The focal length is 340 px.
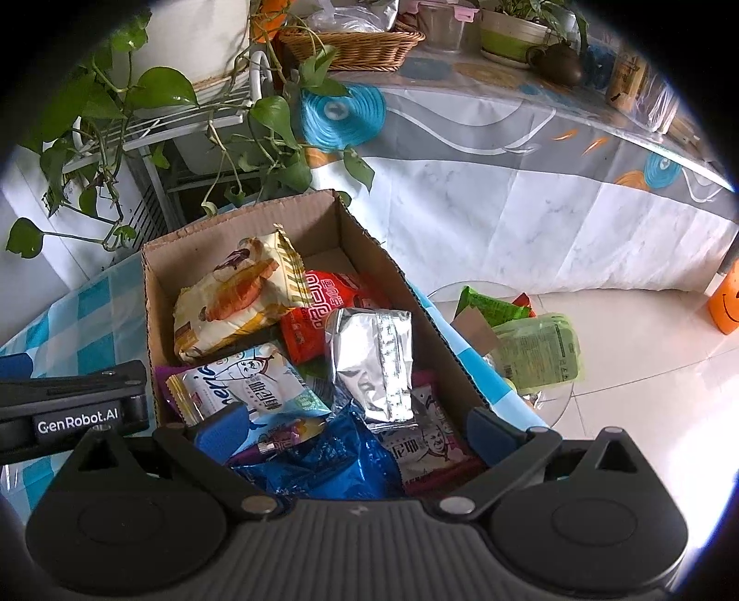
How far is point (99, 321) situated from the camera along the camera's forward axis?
1.062ft

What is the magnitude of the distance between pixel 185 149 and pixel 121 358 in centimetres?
41.9

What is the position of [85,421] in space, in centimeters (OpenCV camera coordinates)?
(-11.9, 4.6, 10.9)

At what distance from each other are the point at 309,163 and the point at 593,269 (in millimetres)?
636

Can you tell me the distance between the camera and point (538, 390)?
465mm

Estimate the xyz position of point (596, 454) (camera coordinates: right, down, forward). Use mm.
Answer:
(57, 33, 62)

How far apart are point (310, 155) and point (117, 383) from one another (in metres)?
0.343

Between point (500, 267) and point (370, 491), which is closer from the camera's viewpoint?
point (370, 491)

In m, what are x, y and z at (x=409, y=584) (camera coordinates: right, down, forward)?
(0.007, 0.037, 0.036)

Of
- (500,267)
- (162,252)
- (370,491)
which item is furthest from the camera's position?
(500,267)

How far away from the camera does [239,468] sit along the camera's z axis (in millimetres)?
167

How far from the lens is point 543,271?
2.047 feet

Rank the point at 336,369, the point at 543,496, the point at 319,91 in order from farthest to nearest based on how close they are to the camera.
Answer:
1. the point at 319,91
2. the point at 336,369
3. the point at 543,496

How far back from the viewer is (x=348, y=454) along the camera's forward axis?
168mm

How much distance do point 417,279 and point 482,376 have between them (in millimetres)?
335

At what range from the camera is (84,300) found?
346 millimetres

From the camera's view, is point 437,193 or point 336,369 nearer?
point 336,369

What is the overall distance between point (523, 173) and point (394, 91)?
0.229m

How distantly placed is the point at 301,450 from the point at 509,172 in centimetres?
45.9

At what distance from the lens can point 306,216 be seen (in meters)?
0.317

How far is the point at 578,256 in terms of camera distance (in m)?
0.593

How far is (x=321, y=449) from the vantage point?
6.89 inches

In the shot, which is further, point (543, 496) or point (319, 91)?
point (319, 91)
